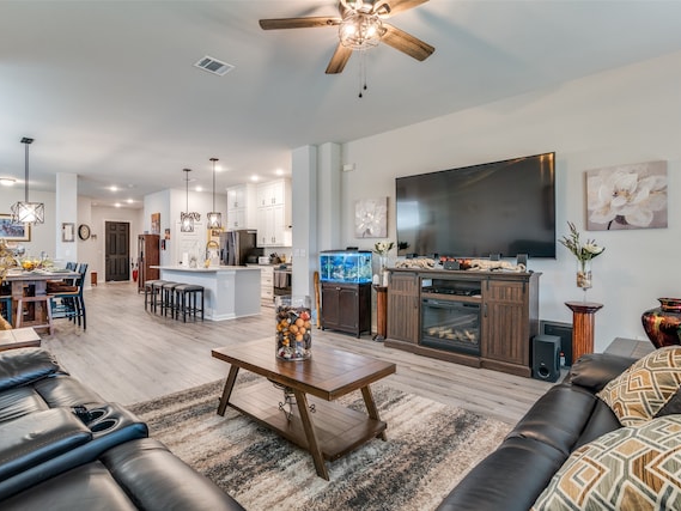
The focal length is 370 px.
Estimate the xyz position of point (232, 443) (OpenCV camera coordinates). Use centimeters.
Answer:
(-67, 116, 224)

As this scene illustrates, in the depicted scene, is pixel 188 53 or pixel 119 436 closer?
pixel 119 436

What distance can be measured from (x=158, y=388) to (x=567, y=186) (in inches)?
171

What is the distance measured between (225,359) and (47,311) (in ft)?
14.6

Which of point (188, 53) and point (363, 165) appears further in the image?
point (363, 165)

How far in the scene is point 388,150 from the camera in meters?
5.24

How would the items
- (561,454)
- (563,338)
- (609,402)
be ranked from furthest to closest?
(563,338) > (609,402) > (561,454)

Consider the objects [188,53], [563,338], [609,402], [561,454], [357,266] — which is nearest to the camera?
[561,454]

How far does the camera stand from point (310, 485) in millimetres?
1857

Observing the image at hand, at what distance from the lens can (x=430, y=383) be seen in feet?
10.9

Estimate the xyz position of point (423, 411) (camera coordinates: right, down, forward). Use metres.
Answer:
(0.61, 1.16, 2.73)

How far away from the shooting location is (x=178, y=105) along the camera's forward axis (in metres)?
4.22

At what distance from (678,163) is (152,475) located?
4293 millimetres

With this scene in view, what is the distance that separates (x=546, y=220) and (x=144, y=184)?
907cm

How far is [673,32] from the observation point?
292cm

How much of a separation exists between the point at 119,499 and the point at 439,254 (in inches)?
159

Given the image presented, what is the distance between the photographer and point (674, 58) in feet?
10.5

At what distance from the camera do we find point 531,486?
98cm

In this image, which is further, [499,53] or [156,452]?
[499,53]

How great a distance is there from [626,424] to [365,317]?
3930 mm

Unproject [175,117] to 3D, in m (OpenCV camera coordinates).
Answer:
(-2.10, -1.75, 4.60)

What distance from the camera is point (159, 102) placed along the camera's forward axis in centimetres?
410

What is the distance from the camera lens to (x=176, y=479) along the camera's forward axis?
42.2 inches
